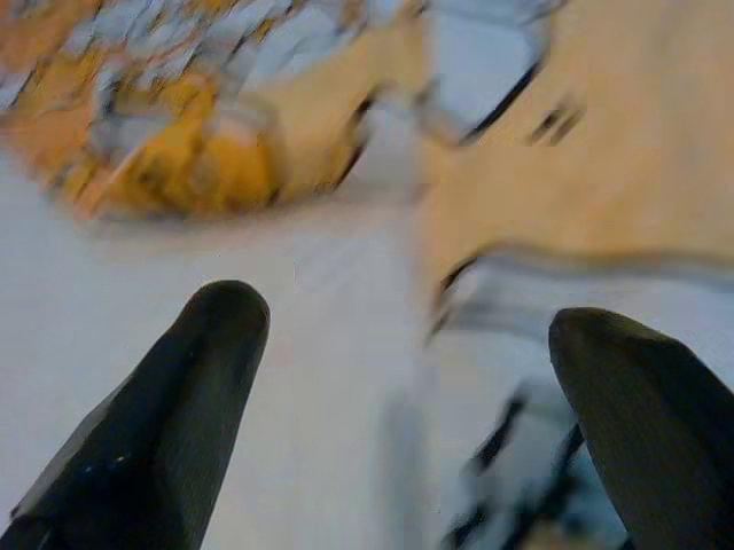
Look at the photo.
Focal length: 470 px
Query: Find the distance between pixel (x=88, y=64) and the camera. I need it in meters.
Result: Approximately 0.563 m.
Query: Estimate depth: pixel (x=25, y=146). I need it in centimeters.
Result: Its depth is about 47.6 cm.
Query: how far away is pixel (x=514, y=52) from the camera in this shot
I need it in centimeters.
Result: Approximately 26.7 cm.
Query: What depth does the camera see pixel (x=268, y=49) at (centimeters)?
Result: 46.7 cm, roughly.
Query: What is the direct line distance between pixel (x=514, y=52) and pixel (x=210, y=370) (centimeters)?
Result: Straight line: 26.5 cm.
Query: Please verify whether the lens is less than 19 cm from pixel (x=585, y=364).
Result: Yes
